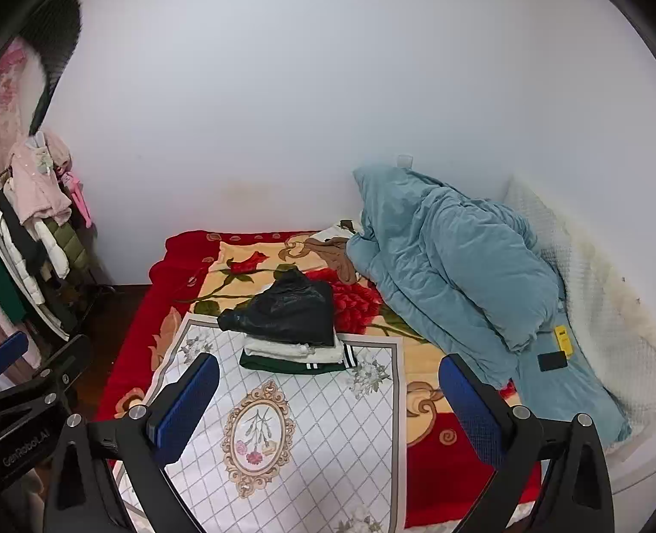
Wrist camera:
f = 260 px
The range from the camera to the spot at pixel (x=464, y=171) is 1.270m.
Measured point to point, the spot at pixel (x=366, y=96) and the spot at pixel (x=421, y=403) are 1.285m apart.
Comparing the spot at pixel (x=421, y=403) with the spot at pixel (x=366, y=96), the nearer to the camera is the spot at pixel (x=421, y=403).
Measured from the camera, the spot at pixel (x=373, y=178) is 1.151m away.
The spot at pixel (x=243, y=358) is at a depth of 0.810m.
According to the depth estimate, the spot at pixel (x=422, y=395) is 0.754m from the camera.
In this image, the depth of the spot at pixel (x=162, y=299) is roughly 1.029m.
